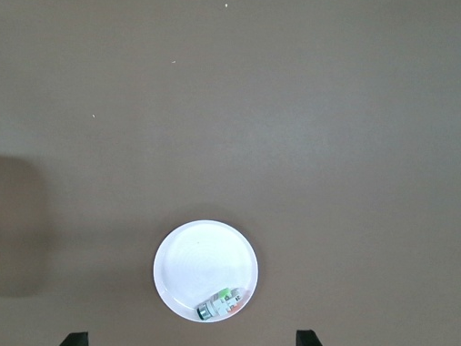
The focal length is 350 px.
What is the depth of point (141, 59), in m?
0.604
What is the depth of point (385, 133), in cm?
61.0
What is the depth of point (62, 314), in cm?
65.1
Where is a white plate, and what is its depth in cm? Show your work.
Location: (191, 259)
Edges: (153, 271), (257, 271)
Size in the image = 257 − 153 = 104 px
Real size ≈ 18.6 cm
Depth = focal length × real size ÷ size in the image = 350 × 18.6 ÷ 104 = 62.6 cm
